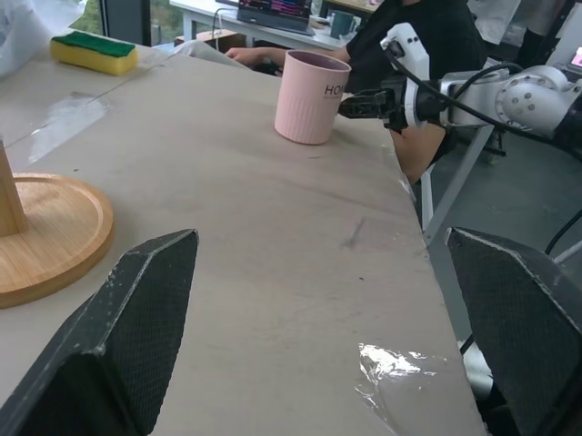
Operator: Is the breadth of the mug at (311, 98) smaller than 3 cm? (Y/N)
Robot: N
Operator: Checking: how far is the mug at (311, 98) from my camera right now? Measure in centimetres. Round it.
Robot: 40
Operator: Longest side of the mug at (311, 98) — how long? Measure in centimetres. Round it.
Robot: 11
